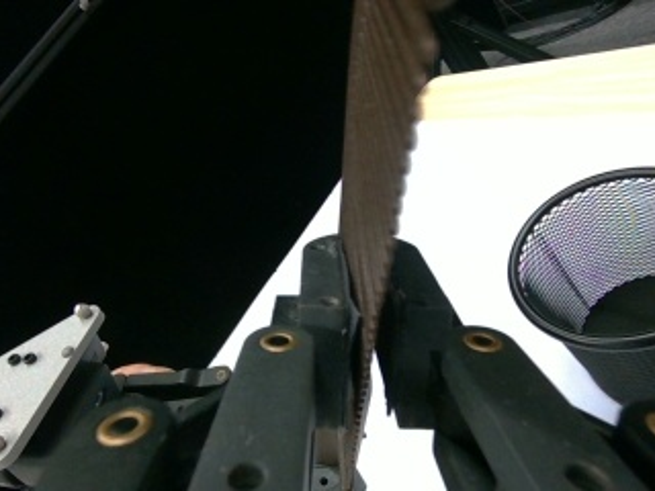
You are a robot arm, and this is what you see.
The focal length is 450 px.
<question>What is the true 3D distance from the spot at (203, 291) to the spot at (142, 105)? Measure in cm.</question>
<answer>about 48.0 cm</answer>
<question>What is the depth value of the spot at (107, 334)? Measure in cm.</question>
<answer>about 106.1 cm</answer>
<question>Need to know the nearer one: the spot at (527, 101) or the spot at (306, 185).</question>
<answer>the spot at (527, 101)</answer>
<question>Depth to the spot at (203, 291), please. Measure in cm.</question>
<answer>about 116.5 cm</answer>
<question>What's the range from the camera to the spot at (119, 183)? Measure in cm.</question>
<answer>about 100.4 cm</answer>
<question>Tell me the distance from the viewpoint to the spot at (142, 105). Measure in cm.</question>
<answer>about 99.4 cm</answer>
